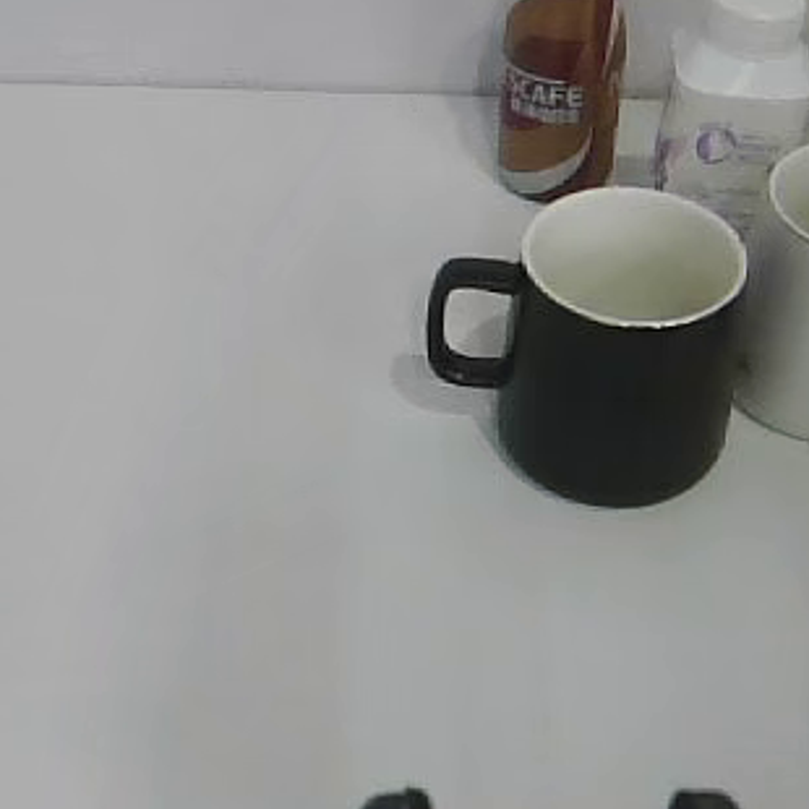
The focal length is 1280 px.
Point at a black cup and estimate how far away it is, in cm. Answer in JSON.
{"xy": [611, 340], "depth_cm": 41.9}
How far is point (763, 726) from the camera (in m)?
0.42
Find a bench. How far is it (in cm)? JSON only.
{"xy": [71, 484], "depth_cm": 47.4}
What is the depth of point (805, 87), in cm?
52.1
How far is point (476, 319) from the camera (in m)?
0.55
